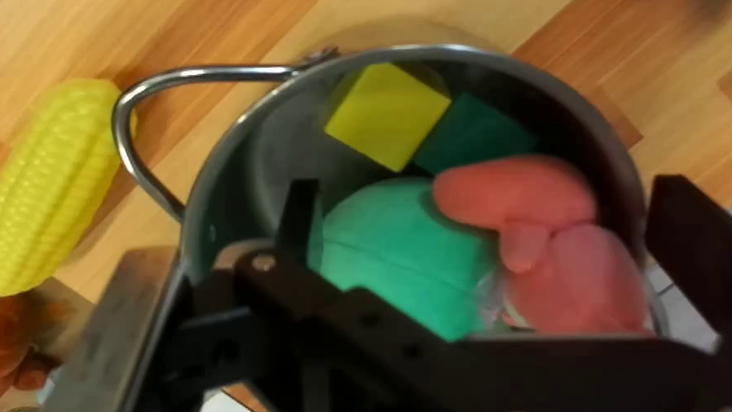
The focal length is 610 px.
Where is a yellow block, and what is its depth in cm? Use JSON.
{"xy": [392, 107], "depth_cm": 19.5}
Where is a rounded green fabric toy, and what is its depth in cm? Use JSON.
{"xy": [392, 247], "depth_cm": 18.1}
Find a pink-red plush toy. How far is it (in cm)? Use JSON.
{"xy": [520, 196], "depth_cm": 17.7}
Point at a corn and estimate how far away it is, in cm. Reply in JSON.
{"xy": [57, 173], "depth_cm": 19.4}
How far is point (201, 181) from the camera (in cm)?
16.3
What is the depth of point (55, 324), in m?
0.363
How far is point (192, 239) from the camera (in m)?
0.169
